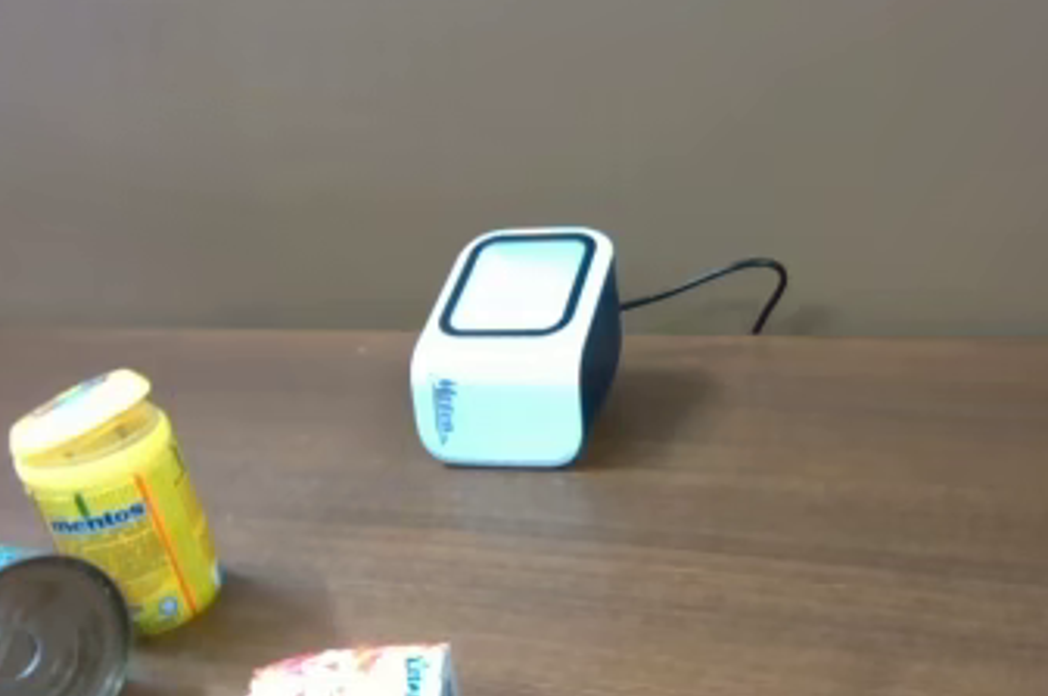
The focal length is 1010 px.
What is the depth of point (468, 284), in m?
0.542
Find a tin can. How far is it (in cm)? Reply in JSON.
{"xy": [1, 632], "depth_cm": 33.7}
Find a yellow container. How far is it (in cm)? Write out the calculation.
Pixel: (97, 461)
Edge pixels: (66, 391), (181, 622)
Size in the image = sqrt((181 - 66)**2 + (622 - 391)**2) = 258 px
True size ~ 10.3 cm
Depth = focal length * true size / size in the image = 1010 * 10.3 / 258 = 40.3 cm
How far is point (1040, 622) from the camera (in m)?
0.376
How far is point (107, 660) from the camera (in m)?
0.374
